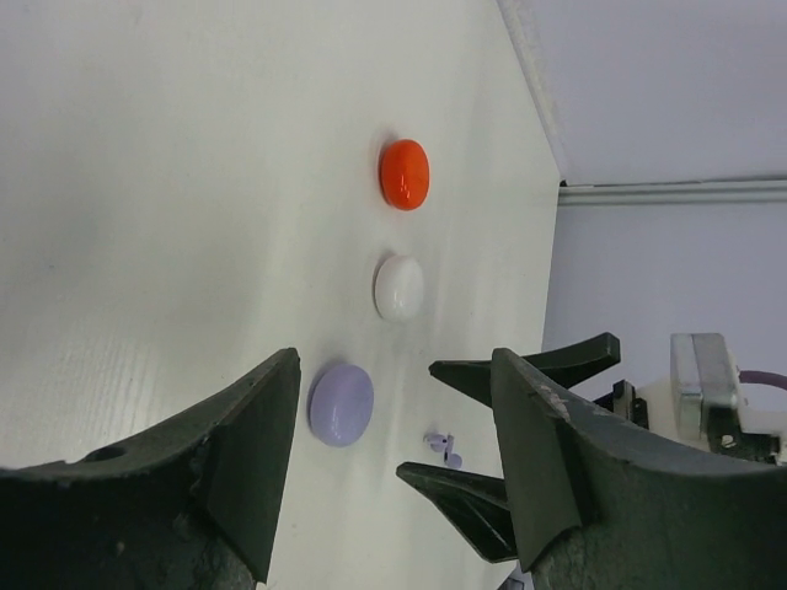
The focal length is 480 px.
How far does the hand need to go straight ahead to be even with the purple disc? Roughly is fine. roughly 5 centimetres
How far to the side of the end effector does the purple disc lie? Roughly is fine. left 3 centimetres
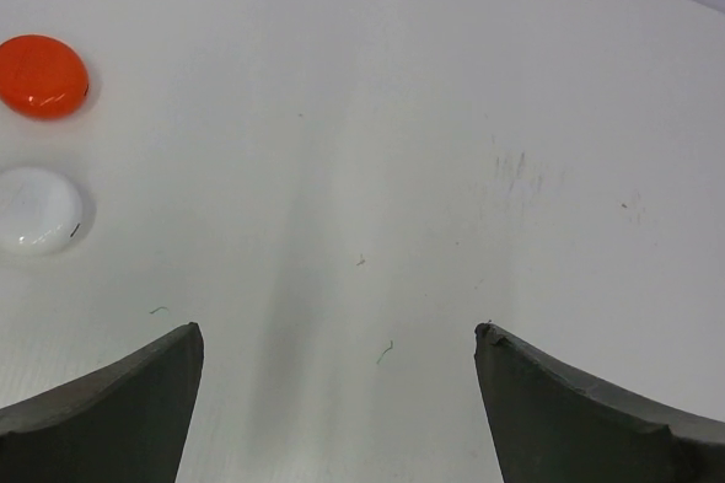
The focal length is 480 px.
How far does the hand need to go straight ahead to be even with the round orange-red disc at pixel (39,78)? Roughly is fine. roughly 17 centimetres
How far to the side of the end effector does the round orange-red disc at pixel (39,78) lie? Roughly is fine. left 17 centimetres
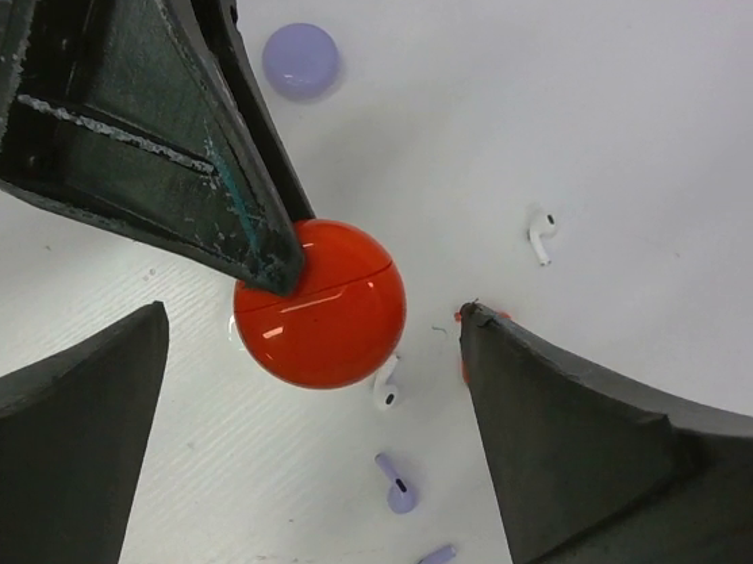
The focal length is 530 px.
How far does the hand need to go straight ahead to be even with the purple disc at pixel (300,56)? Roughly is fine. roughly 23 centimetres
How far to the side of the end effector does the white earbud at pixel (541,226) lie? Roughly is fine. right 14 centimetres
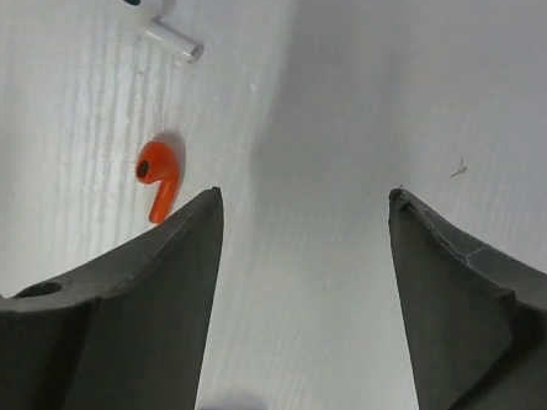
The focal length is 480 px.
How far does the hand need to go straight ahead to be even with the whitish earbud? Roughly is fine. roughly 5 centimetres
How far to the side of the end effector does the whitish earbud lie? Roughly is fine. left 5 centimetres
